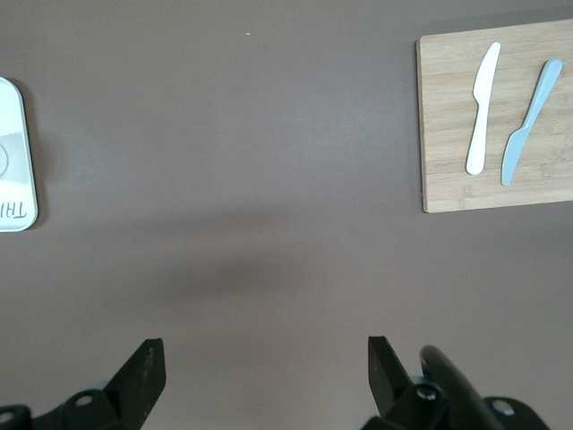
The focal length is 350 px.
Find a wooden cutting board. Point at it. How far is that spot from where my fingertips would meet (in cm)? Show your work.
Where the fingertips would meet: at (265, 342), depth ≈ 16.4 cm
Wooden cutting board: at (450, 57), depth ≈ 45.7 cm
Ahead = object depth - fingertip depth = 45.7 - 16.4 = 29.3 cm
Right of the fingertips ≈ 22.6 cm
Down from the fingertips ≈ -27.1 cm
Straight-line distance = sqrt(ahead^2 + right^2 + down^2) = sqrt(29.3^2 + 22.6^2 + (-27.1)^2) = 45.9 cm
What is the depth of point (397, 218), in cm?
50.4
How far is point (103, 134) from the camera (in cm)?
49.5
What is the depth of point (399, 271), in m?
0.515
